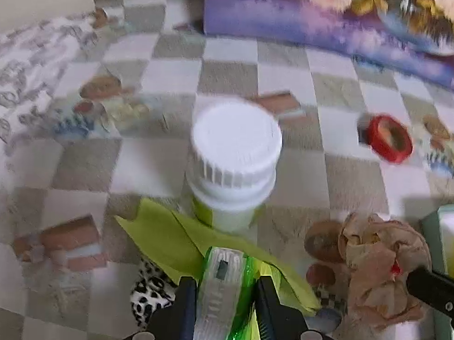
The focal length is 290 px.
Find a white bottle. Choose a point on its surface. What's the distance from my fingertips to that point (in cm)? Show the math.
Where the fingertips would meet: at (222, 286), depth ≈ 13.1 cm
White bottle: at (235, 138), depth ≈ 14.9 cm
Forward = object depth - fingertip depth = 14.9 - 13.1 = 1.8 cm
Right of the fingertips ≈ 0.7 cm
Down from the fingertips ≈ -7.3 cm
Total distance = √(forward² + right² + down²) = √(1.8² + 0.7² + (-7.3)²) = 7.6 cm
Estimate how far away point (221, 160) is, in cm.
14.3
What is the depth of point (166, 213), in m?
0.206
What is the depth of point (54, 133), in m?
0.268
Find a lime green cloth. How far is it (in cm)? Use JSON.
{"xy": [176, 241], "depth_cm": 19.5}
